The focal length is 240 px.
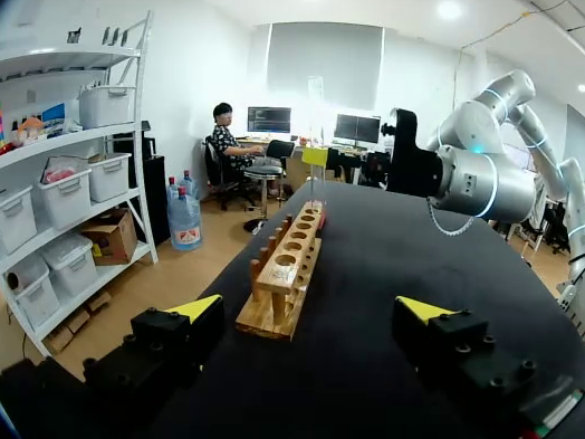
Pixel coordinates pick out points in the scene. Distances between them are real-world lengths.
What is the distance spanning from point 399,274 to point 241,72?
3233mm

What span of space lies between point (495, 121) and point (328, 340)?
434mm

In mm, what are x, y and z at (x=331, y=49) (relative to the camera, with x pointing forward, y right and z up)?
(2352, 446, 2118)

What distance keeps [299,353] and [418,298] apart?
206mm

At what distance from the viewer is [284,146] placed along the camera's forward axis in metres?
1.911

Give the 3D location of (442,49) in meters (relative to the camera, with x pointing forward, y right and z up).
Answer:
(1.910, 1.842, 2.134)

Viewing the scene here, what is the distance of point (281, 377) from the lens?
19.9 cm

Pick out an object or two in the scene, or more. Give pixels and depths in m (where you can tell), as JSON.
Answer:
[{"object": "rack", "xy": [285, 270], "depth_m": 0.237}, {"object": "tube", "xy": [314, 182]}]

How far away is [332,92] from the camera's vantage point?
257.5 centimetres

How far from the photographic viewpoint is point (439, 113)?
7.400 ft

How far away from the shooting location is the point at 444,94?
2.138m

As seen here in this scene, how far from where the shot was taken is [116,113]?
96.6cm

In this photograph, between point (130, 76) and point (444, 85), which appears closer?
point (130, 76)

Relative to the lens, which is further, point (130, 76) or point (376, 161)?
point (130, 76)

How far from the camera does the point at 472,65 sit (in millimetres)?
1838

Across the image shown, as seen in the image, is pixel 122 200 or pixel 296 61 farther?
pixel 296 61

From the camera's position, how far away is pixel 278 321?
0.254 m

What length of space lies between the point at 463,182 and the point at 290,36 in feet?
10.554
